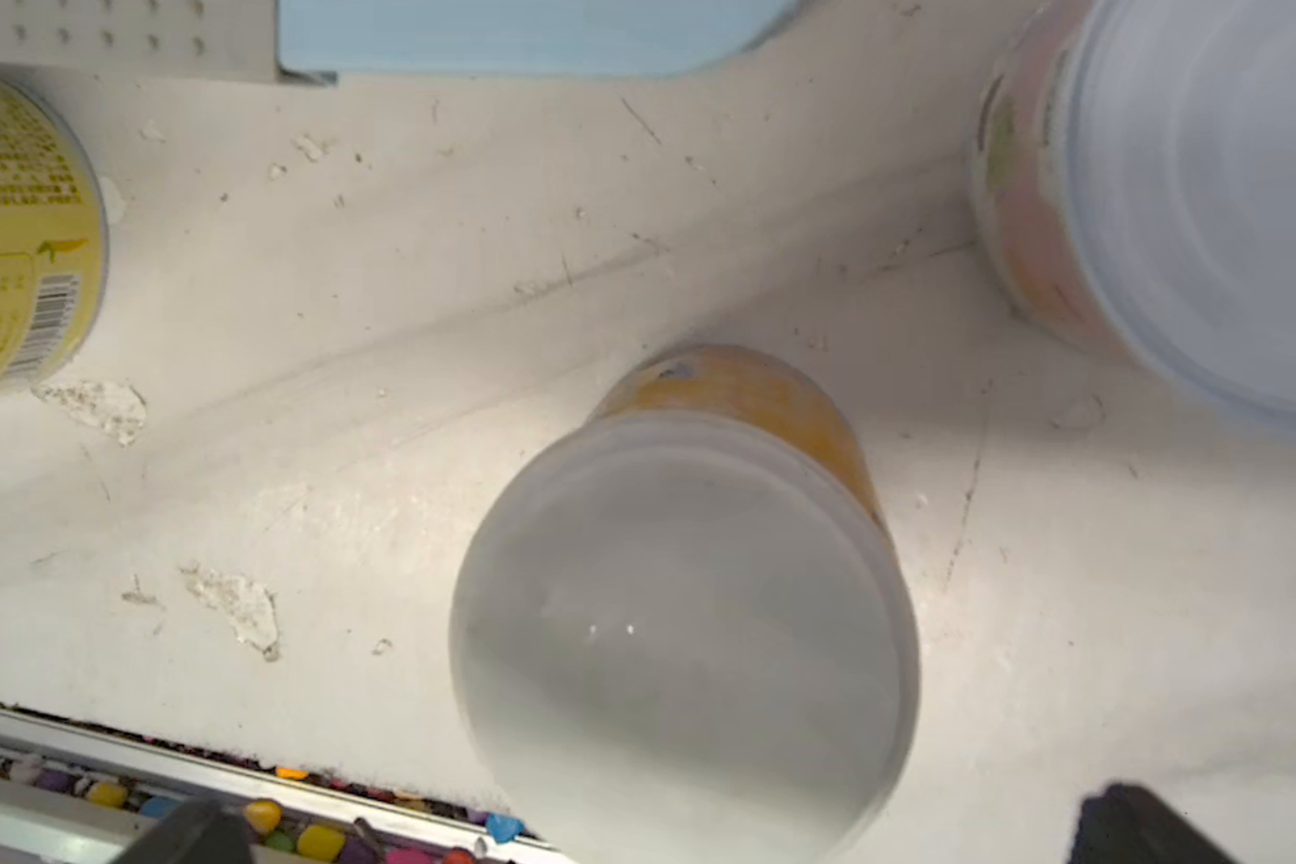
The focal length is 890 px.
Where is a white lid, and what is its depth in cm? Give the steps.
Position in the image: (680, 630)
Opposite edges: (505, 491), (866, 819)
Size in pixels = √((866 - 505)² + (819 - 491)²) = 488 px
Physical size ≈ 6.5 cm
Distance = focal length · physical size / size in pixels = 890 · 6.5 / 488 = 11.9 cm
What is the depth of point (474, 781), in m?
0.21
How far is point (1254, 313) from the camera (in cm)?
11.8
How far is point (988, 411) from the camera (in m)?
0.18
